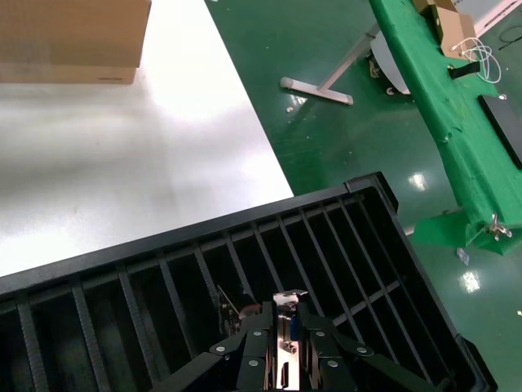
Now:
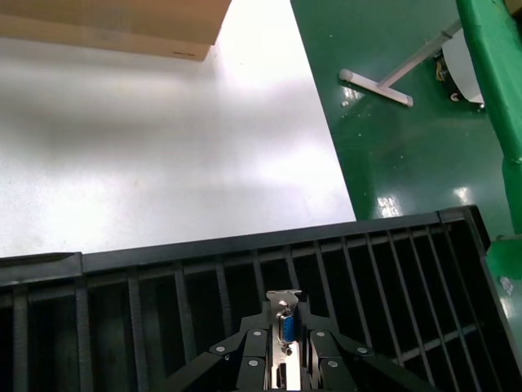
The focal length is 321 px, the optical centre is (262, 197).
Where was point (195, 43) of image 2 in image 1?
[120, 67]
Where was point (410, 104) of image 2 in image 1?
[351, 102]
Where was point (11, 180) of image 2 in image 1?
out of view
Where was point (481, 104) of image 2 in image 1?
[411, 95]
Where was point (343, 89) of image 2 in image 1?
[286, 96]
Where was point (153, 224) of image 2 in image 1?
[100, 246]
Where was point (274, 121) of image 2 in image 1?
[210, 132]
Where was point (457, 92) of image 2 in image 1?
[391, 86]
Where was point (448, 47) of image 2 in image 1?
[374, 47]
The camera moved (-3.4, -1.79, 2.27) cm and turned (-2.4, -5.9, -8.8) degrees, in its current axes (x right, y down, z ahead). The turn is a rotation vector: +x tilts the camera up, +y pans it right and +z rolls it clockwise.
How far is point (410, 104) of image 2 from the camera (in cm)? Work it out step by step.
Same point in image 1: (351, 102)
Lens distortion: small
With the camera's turn undone = (351, 102) rotated by (2.4, 5.9, 8.8) degrees = (405, 102)
Shift in x = 405 - 410 = -5 px, too small to triangulate
Depth by eye ~ 196.0 cm
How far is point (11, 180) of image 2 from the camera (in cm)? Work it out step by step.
Same point in image 1: out of view, so can't triangulate
Depth by eye ~ 36.6 cm
